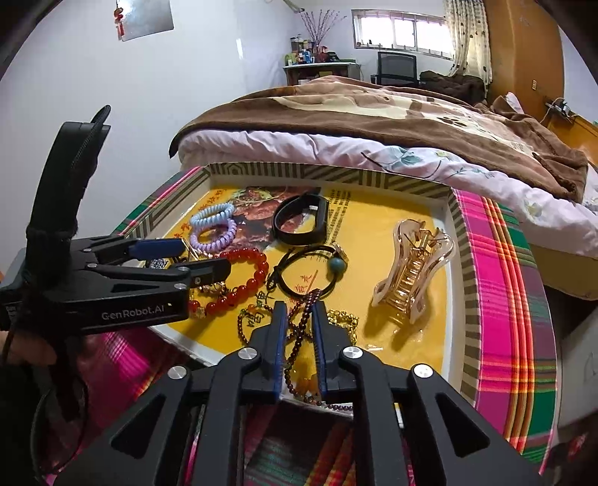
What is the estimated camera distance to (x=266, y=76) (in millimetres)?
1764

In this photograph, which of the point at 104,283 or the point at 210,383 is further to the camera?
the point at 104,283

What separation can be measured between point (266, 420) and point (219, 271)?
11.1 cm

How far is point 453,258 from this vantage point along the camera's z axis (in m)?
0.169

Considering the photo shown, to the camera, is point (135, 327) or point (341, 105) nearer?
point (135, 327)

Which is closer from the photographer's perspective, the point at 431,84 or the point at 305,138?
the point at 305,138

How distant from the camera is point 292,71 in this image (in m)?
1.985

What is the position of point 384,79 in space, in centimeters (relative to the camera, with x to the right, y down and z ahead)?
(92.6, -183.2, 182.1)

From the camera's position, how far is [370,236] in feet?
0.682

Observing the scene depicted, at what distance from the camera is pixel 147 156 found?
3.621ft

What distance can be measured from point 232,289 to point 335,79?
1821mm

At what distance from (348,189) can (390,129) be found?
47.7 centimetres

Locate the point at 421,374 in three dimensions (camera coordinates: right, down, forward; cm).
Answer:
(4.2, 4.2, 6.2)

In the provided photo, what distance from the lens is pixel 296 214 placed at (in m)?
0.241

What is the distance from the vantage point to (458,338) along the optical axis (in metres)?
0.121

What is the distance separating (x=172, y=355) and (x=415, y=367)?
0.550 feet

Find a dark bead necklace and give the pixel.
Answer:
[303, 317]

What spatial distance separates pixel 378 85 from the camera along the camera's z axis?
4.591 feet
